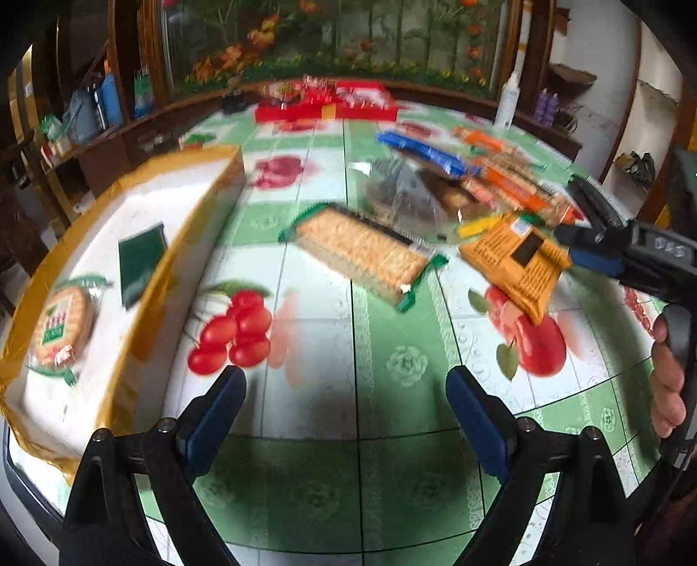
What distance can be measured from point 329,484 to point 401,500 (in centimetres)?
3.5

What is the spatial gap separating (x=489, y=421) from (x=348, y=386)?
76 mm

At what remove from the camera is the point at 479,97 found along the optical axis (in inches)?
40.23

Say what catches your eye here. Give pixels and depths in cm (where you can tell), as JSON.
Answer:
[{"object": "white tray", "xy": [144, 205], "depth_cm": 23.4}, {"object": "round biscuit pack", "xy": [65, 327]}, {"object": "table", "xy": [349, 331], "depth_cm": 15.1}]

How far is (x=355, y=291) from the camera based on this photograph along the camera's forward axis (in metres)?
0.170

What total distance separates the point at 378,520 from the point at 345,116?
52.7 cm

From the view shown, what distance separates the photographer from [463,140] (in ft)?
1.267

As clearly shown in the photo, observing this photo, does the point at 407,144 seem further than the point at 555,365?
Yes

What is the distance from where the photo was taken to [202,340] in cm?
14.2

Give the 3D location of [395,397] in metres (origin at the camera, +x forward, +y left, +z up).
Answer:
(0.127, -0.025, -0.053)

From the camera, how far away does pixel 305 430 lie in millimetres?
115

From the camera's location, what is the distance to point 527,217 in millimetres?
222

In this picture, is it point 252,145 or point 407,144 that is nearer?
point 407,144

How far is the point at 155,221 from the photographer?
213 millimetres

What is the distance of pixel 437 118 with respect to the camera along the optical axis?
18.57 inches

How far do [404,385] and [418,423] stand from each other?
22mm

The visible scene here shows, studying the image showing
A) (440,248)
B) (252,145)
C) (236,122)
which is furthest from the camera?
(236,122)

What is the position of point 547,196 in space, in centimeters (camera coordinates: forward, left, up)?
(20.5, -20.8, 10.0)
